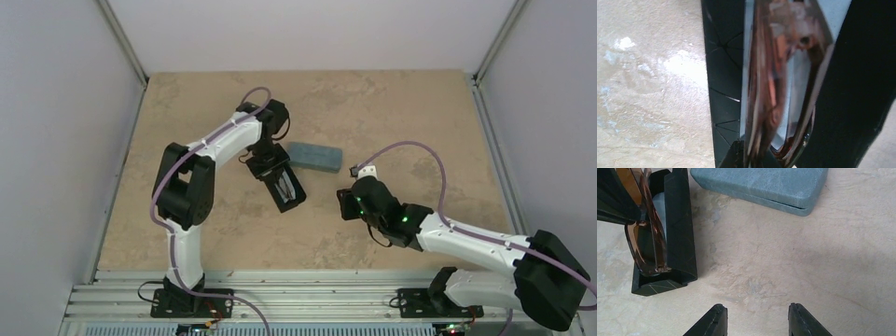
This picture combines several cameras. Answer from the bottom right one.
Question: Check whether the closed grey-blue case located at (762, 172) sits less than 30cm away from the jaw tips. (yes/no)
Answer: yes

